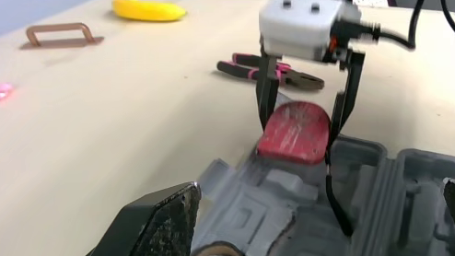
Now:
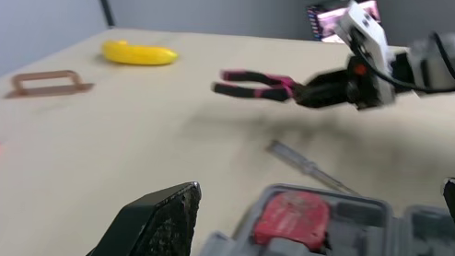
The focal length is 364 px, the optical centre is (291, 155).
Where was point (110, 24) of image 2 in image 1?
out of view
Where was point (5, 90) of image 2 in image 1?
[21, 41]
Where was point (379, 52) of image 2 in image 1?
moved
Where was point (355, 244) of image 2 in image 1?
[346, 178]
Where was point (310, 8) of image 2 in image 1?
out of view
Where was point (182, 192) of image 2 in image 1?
on the gripper
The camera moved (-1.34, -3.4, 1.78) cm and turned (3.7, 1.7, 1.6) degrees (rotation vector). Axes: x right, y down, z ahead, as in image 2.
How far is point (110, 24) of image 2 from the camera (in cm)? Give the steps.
Match in image 1: out of view, so can't triangulate
Estimated depth ≈ 97.3 cm
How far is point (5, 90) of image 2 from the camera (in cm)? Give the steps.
Match in image 1: (21, 41)
Lens distortion: too large to triangulate
Estimated depth ≈ 60.6 cm
